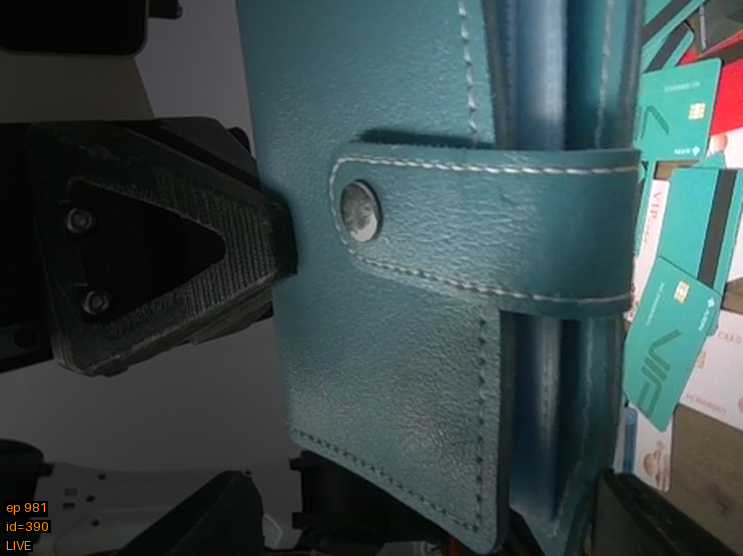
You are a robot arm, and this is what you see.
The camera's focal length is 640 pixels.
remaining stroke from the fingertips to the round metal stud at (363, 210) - 2.1 centimeters.
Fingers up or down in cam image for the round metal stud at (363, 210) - Up.
